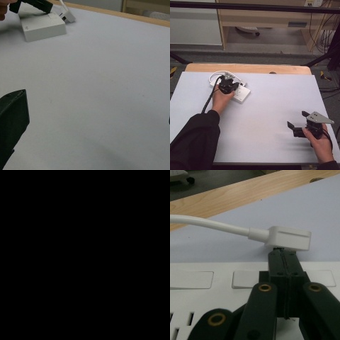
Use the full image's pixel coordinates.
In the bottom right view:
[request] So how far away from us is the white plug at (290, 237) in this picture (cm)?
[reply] 12.3
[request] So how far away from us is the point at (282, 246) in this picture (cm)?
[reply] 12.3
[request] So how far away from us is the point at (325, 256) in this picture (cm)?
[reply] 15.3
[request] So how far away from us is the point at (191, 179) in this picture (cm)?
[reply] 146.2
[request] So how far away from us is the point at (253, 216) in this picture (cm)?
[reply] 19.1
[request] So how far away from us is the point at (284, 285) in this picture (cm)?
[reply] 7.6
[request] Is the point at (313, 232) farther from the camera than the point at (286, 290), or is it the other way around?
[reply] point at (313, 232)
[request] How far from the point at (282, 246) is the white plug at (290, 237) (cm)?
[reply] 0.9
